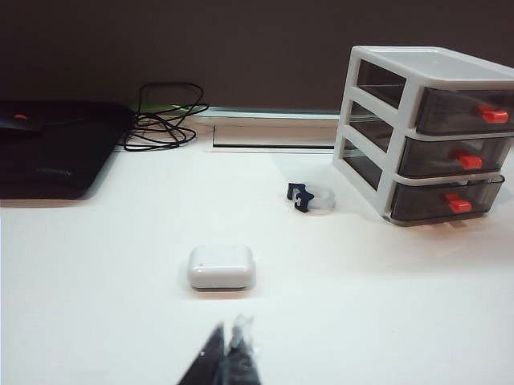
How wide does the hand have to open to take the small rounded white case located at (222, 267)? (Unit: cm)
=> Around 3.9cm across.
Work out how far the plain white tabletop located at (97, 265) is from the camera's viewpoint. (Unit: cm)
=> Roughly 32.5cm.
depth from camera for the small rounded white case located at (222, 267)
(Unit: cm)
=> That's 30.3cm.
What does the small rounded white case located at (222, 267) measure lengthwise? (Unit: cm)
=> Probably 5.6cm.
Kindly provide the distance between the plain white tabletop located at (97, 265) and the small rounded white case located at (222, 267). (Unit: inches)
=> My estimate is 4.6in.
